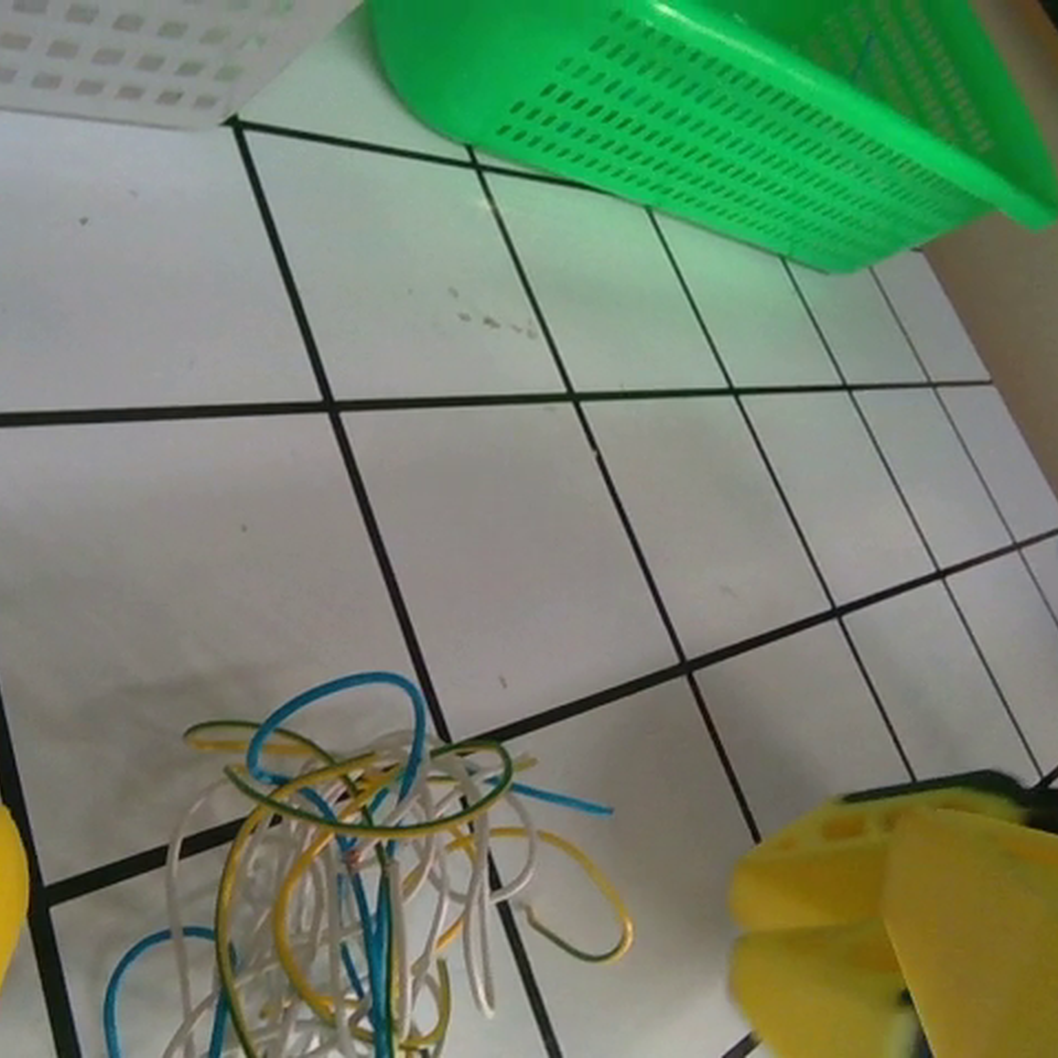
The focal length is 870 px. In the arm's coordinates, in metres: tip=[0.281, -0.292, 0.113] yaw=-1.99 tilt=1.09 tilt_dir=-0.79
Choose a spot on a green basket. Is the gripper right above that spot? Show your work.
Green basket: pixel (730, 111)
Where the gripper would land: (153, 925)
Error right in the picture ≈ 0.140 m
Error up in the picture ≈ 0.267 m
Picture right, in the arm's axes = (cos(yaw), sin(yaw)) = (cos(-1.99), sin(-1.99)) = (-0.407, -0.913)
Picture up, in the arm's axes = (-sin(yaw), cos(yaw)) = (0.913, -0.407)
Move = error right × picture right + error up × picture up = 0.140 × (-0.407, -0.913) + 0.267 × (0.913, -0.407) = (0.187, -0.236) m
Goal = tip + move = (0.281, -0.292) + (0.187, -0.236) = (0.468, -0.528) m
Length of the move = √(0.187² + (-0.236)²) = 0.301 m
Lined up (within 0.02 m)? 0.301 ≥ 0.02, so no
